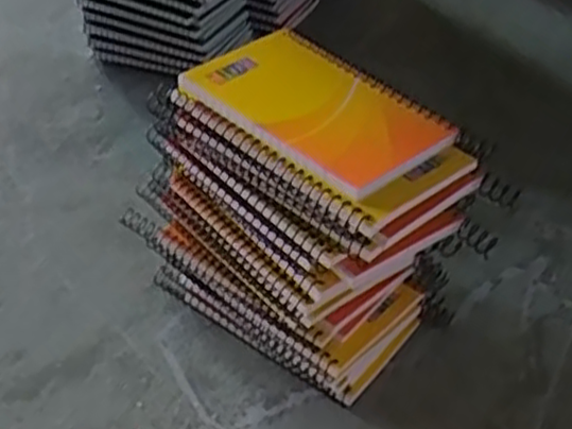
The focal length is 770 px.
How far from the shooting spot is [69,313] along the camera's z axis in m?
0.496

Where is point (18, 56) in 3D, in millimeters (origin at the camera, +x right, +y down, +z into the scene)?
(-258, -152, 744)

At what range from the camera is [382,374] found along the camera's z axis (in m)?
0.466

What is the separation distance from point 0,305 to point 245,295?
0.171m

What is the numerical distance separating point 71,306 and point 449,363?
243 mm

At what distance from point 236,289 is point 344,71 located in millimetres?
139

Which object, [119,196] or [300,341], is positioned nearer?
[300,341]

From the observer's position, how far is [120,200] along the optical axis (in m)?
0.579

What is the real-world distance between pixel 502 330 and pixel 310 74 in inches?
8.28

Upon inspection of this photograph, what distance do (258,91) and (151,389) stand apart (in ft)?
0.604

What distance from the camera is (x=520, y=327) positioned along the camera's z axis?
499 millimetres

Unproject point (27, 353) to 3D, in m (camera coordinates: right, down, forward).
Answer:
(-0.158, 0.084, 0.471)

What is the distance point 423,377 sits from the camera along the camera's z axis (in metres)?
0.465

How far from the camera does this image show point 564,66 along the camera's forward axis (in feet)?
2.859

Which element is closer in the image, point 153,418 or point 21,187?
point 153,418

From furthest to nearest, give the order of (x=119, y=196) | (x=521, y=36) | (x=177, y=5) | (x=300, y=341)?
(x=521, y=36)
(x=177, y=5)
(x=119, y=196)
(x=300, y=341)

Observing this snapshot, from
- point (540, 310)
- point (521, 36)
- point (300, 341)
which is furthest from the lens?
point (521, 36)

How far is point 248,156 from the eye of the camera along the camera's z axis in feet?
1.264

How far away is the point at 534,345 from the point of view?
48.8 centimetres

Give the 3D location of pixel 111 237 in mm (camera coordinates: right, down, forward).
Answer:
(-124, 16, 547)

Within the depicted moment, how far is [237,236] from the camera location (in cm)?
42.8

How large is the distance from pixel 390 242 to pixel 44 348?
0.781ft

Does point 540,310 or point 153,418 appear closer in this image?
point 153,418
